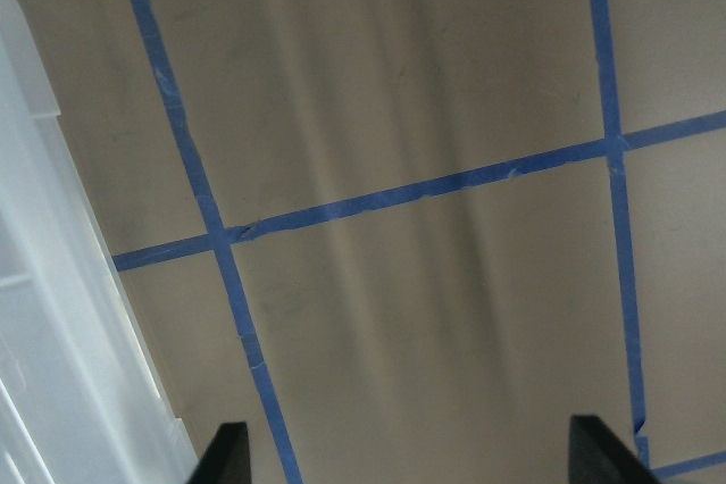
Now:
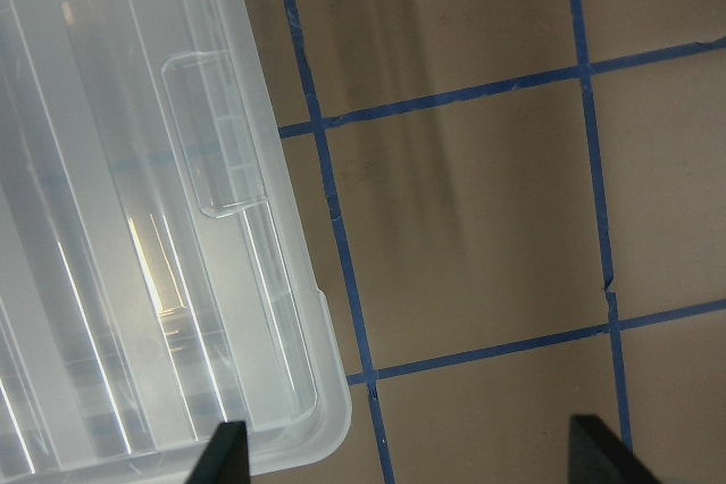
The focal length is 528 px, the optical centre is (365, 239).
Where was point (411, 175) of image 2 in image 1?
[363, 302]
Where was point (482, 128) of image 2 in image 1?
[464, 233]
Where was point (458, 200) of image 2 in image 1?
[432, 332]
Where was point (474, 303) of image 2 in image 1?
[457, 462]
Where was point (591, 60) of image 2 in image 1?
[624, 130]
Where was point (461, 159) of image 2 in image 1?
[435, 277]
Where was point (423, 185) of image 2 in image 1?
[380, 315]
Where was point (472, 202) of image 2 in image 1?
[451, 334]
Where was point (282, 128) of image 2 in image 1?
[161, 249]
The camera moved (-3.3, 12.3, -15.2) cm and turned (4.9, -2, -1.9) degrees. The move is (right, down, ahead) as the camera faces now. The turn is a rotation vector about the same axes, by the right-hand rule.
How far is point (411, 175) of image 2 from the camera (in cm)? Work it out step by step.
Same point in image 1: (363, 302)
Lens distortion: small
With the camera's turn undone = (363, 302) rotated by (-4.9, 2, 1.9) degrees = (379, 349)
Parallax in y = 349 − 175 = 174 px
Pixels from centre = 349 − 239 = 110 px
Depth = (focal length × move down − pixels from centre × move ahead) / parallax = (528 × 12.3 − 110 × (-15.2)) / 174 = (6494.4 − (-1672)) / 174 = 8166.4 / 174 = 46.9 cm
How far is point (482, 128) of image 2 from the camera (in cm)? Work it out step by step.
Same point in image 1: (464, 233)
Lens distortion: small
With the camera's turn undone = (464, 233) rotated by (-4.9, 2, 1.9) degrees = (483, 282)
Parallax in y = 282 − 128 = 154 px
Pixels from centre = 282 − 239 = 43 px
Depth = (focal length × move down − pixels from centre × move ahead) / parallax = (528 × 12.3 − 43 × (-15.2)) / 154 = (6494.4 − (-653.6)) / 154 = 7148 / 154 = 46.4 cm
